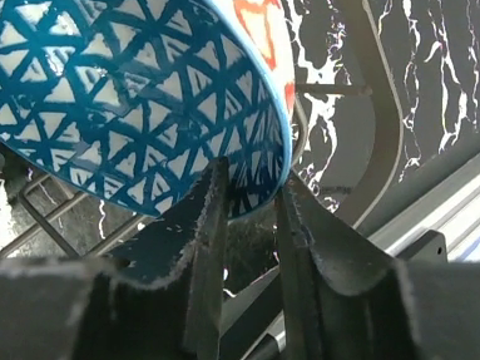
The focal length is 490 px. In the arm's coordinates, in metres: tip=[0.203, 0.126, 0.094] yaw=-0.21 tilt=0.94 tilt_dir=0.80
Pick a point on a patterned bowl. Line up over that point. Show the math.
Patterned bowl: at (90, 14)
Going straight down, the gripper lands at: (252, 178)
Error right in the picture: about -0.031 m
Error up in the picture: about 0.052 m
Picture right, in the arm's axes = (cos(yaw), sin(yaw)) = (cos(-0.21), sin(-0.21)) = (0.978, -0.208)
Picture up, in the arm's axes = (-sin(yaw), cos(yaw)) = (0.208, 0.978)
Move = error right * picture right + error up * picture up = -0.031 * (0.978, -0.208) + 0.052 * (0.208, 0.978) = (-0.020, 0.057) m
Target = tip + move = (0.203, 0.126) + (-0.020, 0.057) = (0.183, 0.183) m
Length of the move = sqrt((-0.020)^2 + 0.057^2) = 0.060 m
Lined up before the move (within 0.02 m)? 0.060 >= 0.02, so no
